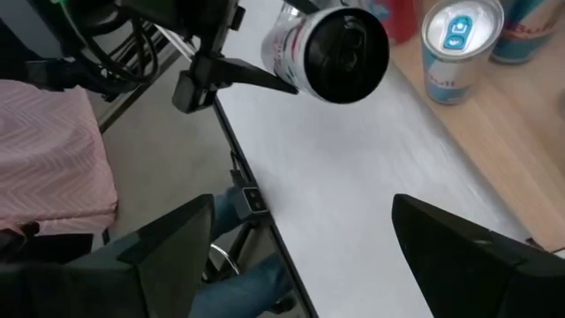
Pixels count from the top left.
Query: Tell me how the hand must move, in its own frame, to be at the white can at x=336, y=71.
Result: right 2.1 cm, up 4.6 cm, forward 7.3 cm
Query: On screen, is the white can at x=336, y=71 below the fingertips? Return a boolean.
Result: false
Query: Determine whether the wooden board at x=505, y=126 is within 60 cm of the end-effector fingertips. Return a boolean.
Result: true
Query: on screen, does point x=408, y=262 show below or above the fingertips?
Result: below
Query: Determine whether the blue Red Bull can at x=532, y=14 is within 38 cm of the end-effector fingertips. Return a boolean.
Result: true
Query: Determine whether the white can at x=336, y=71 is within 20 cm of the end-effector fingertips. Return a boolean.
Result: true
